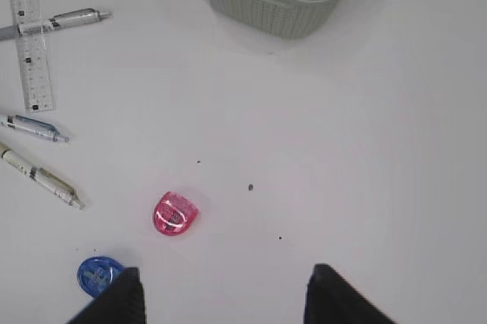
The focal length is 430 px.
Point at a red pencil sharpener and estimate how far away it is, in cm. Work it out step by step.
Position in the image: (176, 213)
Edge pixels: (162, 232), (184, 198)
Span in pixels = sqrt((184 - 162)**2 + (232 - 198)**2) = 40 px
Physical span ~ 3.9 cm
Depth = focal length * physical span / span in pixels = 430 * 3.9 / 40 = 41.9 cm
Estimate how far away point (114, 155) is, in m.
0.433
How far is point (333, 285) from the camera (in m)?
0.103
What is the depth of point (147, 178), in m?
0.429
